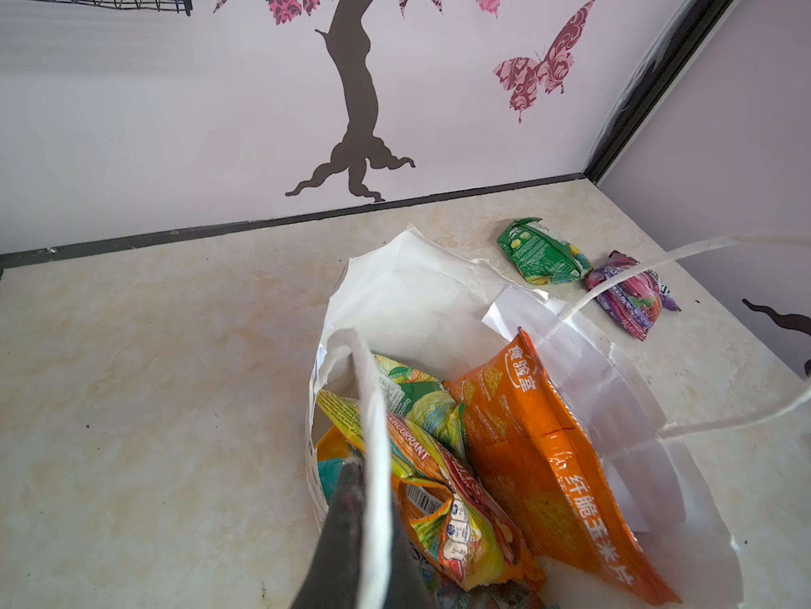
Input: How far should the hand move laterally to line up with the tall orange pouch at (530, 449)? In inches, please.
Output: Right: 4.2 inches.
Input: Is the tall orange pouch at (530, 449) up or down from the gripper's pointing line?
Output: Down.
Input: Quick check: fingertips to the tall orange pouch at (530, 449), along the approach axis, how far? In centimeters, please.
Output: 8.4 centimeters.
